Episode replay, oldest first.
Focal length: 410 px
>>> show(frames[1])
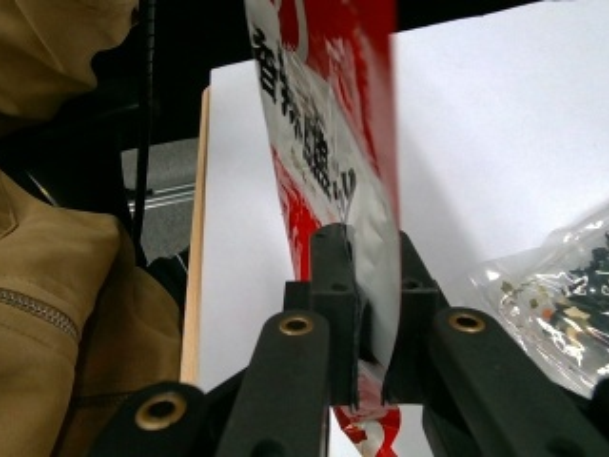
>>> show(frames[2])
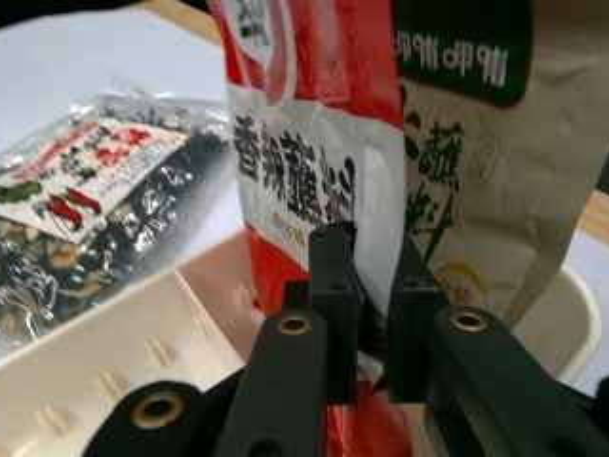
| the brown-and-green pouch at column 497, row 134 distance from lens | 12cm. |
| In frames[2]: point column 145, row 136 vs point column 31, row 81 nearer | Point column 145, row 136. |
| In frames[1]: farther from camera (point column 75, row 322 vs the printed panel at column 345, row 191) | Point column 75, row 322. |
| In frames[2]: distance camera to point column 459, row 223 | 15cm. |
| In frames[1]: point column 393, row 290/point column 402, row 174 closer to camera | Point column 393, row 290. |
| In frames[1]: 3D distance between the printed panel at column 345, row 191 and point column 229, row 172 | 26cm. |
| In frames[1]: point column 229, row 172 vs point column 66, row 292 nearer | Point column 66, row 292. |
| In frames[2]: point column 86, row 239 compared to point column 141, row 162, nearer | Point column 86, row 239. |
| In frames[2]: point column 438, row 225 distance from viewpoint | 15cm. |
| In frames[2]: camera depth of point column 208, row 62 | 45cm. |
